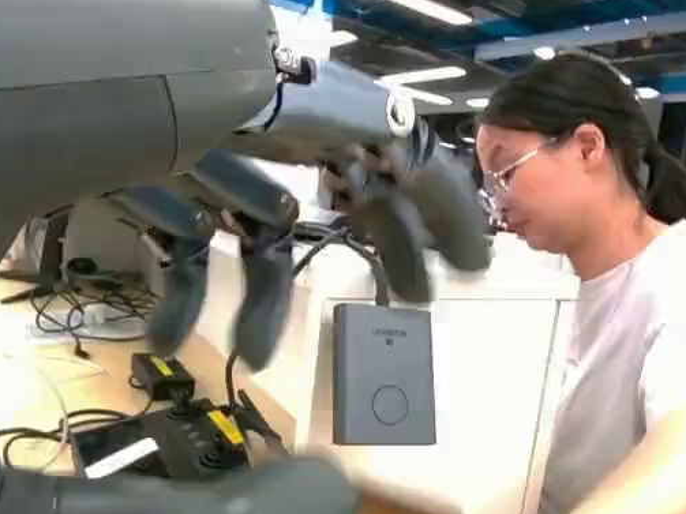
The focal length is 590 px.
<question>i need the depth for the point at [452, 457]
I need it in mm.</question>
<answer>395</answer>
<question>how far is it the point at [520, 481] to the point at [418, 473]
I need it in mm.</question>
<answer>104</answer>
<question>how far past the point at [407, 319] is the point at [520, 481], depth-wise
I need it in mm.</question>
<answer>101</answer>
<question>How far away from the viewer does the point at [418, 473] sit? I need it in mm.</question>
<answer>379</answer>
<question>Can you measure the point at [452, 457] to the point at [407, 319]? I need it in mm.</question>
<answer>127</answer>
